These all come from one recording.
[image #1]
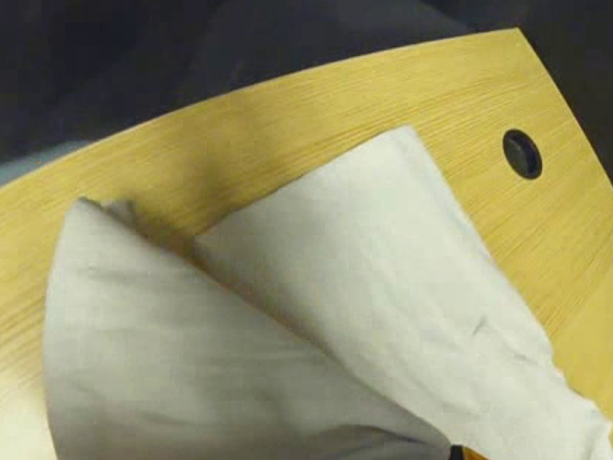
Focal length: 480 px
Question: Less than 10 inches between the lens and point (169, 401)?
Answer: yes

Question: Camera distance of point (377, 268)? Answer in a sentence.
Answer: The distance between the camera and point (377, 268) comes out to 13.2 inches.

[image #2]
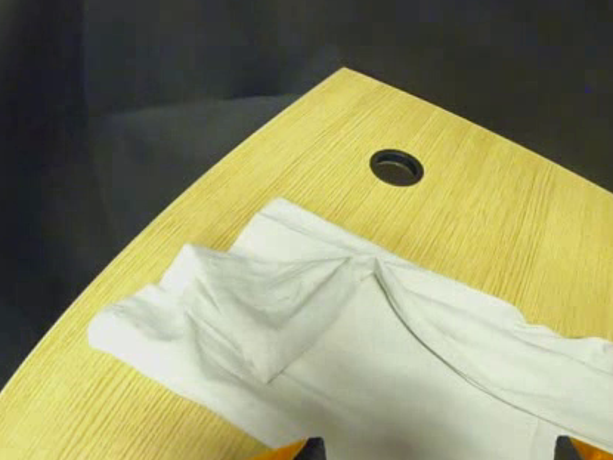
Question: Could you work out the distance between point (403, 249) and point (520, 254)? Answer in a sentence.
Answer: The 3D distance between point (403, 249) and point (520, 254) comes to 4.7 inches.

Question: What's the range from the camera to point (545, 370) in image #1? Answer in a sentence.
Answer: The z-distance from the camera to point (545, 370) in image #1 is 14.0 inches.

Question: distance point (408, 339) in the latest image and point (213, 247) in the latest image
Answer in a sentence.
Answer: Measured point to point, point (408, 339) in the latest image and point (213, 247) in the latest image are 7.3 inches apart.

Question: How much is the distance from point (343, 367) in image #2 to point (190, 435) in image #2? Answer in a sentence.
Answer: Measured in 3D, the distance from point (343, 367) in image #2 to point (190, 435) in image #2 is 5.1 inches.

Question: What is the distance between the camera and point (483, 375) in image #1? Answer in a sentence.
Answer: The distance between the lens and point (483, 375) in image #1 is 13.1 inches.

